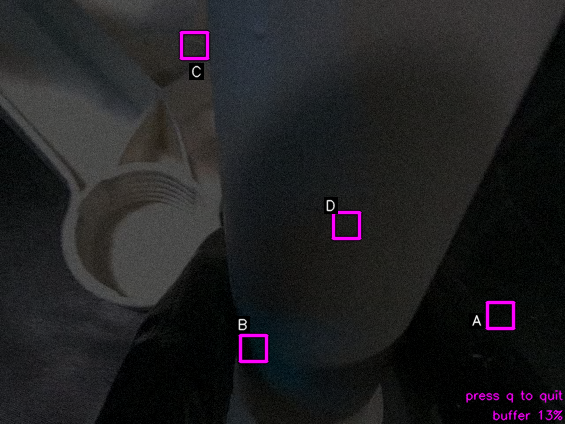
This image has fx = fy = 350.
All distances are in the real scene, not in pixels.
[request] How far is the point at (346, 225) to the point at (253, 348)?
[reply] 1.6 inches
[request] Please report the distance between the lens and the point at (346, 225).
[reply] 2.0 inches
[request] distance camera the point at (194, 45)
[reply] 7.3 inches
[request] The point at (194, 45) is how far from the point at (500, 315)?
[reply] 9.4 inches
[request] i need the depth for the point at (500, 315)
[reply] 8.5 inches
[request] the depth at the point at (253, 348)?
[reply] 3.0 inches
